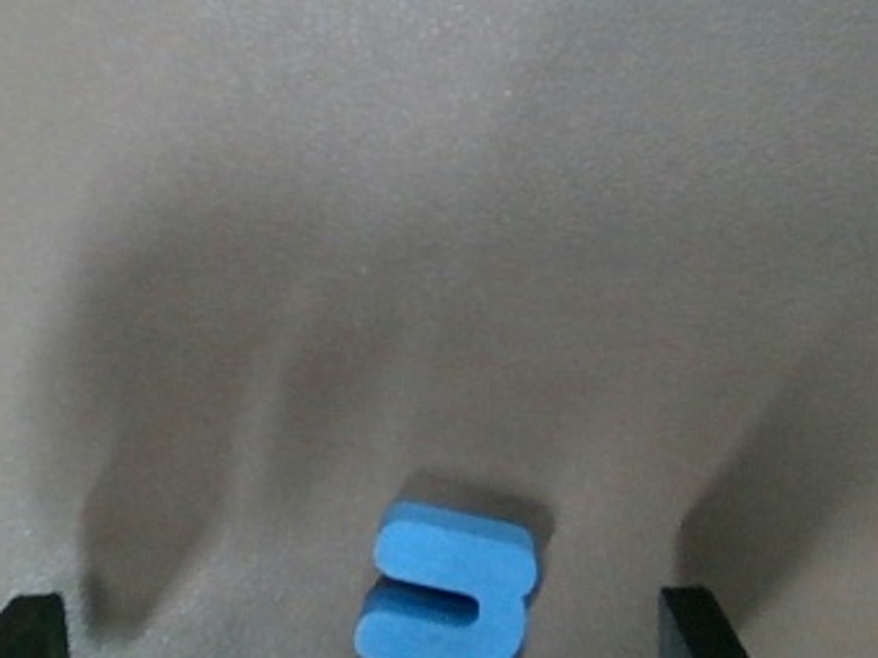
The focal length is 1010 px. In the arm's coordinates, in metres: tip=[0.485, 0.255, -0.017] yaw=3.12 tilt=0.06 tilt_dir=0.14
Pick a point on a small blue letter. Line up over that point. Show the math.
Small blue letter: pixel (436, 638)
Spot straight below the gripper: (367, 604)
Gap right in the image ~ 0.012 m
Gap up in the image ~ 0.005 m (measured in the arm's xy plane; from this camera angle, the point appears below the landing spot)
Image right, in the arm's axes = (cos(yaw), sin(yaw)) = (cos(3.12), sin(3.12)) = (-1.000, 0.022)
Image up, in the arm's axes = (-sin(yaw), cos(yaw)) = (-0.022, -1.000)
Move = gap right * image right + gap up * image up = 0.012 * (-1.000, 0.022) + 0.005 * (-0.022, -1.000) = (-0.012, -0.005) m
Goal = tip + move = (0.485, 0.255) + (-0.012, -0.005) = (0.473, 0.250) m
Distance to move = sqrt((-0.012)**2 + (-0.005)**2) = 0.013 m
Lined up to begin with (within 0.02 m)? 0.013 < 0.02, so yes
